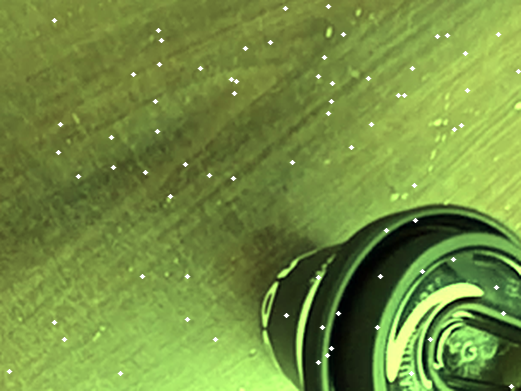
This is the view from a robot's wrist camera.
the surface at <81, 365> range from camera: 239 mm
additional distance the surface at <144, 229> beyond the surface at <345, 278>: 102 mm
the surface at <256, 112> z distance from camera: 271 mm
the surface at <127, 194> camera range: 253 mm
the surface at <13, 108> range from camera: 244 mm
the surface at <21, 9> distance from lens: 248 mm
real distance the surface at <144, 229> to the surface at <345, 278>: 126 mm
